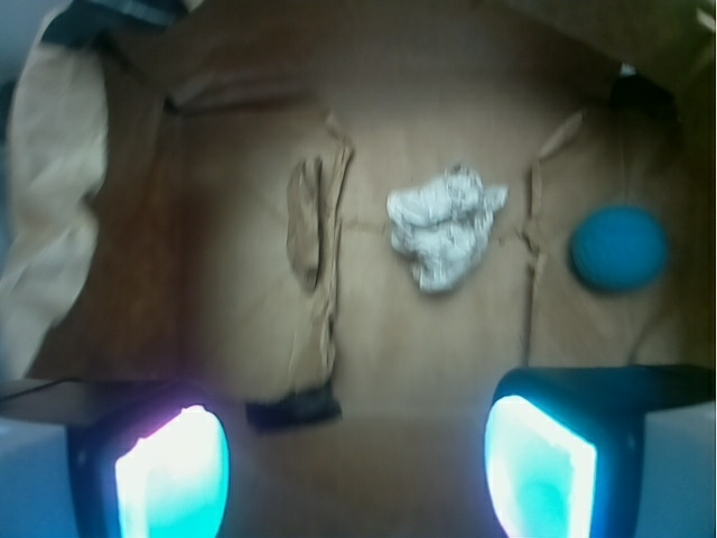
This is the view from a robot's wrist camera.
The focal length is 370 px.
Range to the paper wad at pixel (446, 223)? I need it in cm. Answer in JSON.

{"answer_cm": 15.3}

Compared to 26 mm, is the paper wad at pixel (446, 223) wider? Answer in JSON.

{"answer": true}

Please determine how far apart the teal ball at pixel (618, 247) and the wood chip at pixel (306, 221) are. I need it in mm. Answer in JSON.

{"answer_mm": 140}

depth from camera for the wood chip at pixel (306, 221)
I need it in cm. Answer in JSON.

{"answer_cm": 17.3}

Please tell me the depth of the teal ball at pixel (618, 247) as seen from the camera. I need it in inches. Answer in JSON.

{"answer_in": 6.1}

